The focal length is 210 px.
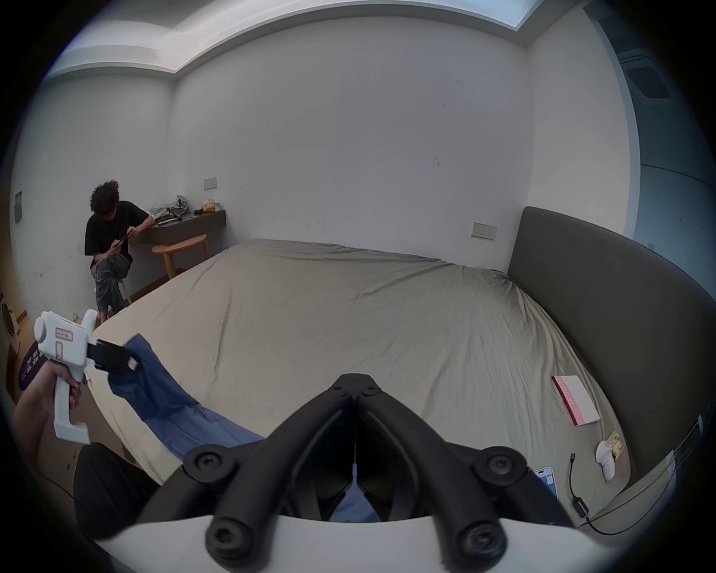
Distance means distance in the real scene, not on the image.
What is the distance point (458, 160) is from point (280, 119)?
4.040ft

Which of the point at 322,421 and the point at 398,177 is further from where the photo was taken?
the point at 398,177

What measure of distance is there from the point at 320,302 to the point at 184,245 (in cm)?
106.5

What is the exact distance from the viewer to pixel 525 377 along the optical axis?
0.48 meters

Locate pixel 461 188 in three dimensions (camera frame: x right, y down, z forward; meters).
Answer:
(0.646, -0.618, 1.138)

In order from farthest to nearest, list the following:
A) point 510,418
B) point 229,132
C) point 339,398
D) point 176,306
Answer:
1. point 229,132
2. point 176,306
3. point 510,418
4. point 339,398

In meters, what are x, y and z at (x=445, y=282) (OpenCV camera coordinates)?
(0.457, -0.025, 1.049)

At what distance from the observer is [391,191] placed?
1239mm

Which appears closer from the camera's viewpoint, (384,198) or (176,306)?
(176,306)

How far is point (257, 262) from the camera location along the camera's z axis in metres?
1.11

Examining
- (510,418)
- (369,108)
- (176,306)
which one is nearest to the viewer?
(510,418)

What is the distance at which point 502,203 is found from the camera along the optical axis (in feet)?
3.63

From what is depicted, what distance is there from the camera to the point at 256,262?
1.11m

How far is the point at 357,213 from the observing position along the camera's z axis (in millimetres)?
1341

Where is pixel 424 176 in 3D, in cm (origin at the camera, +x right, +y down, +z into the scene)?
(40.8, -68.5, 115.6)

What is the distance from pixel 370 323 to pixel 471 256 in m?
1.01

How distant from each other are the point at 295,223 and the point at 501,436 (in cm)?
158.3

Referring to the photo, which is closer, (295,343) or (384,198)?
(295,343)

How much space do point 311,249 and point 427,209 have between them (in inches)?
31.23

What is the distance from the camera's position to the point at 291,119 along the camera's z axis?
111.2 centimetres

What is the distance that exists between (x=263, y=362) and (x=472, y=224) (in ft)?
4.50

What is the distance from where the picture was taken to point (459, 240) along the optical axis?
128.3cm

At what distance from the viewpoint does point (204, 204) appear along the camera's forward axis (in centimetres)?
137.8
